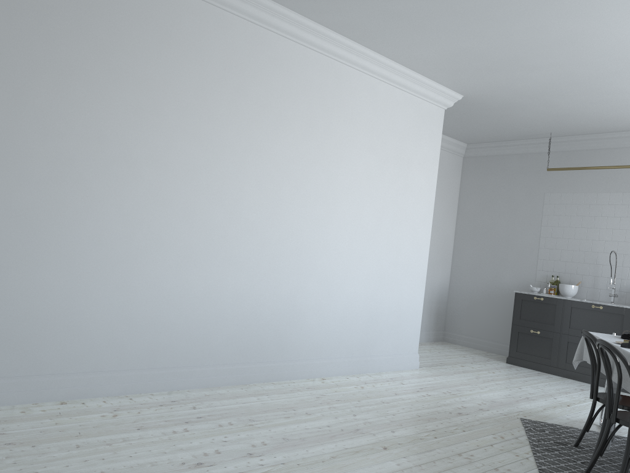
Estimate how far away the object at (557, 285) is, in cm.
787.6
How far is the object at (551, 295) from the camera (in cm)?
785.0
